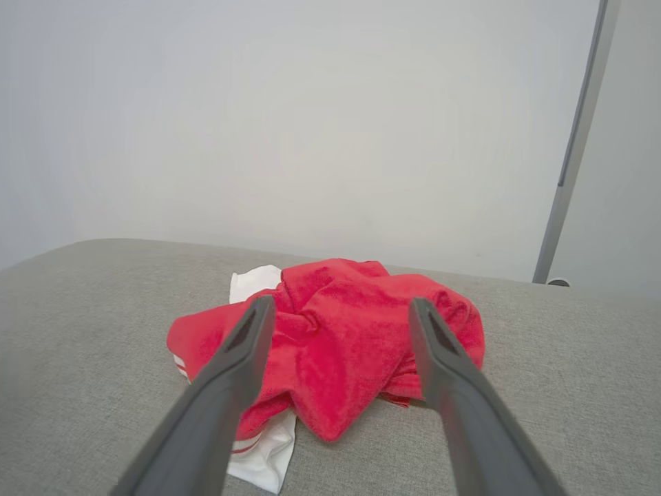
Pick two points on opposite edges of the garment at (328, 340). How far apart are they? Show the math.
Physical size ≈ 12.3 cm
Edge pixels: (294, 267), (361, 411)
Size in the image = √((361 − 294)² + (411 − 267)²) = 159 px
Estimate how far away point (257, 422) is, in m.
0.200
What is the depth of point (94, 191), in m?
0.840
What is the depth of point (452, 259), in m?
0.680
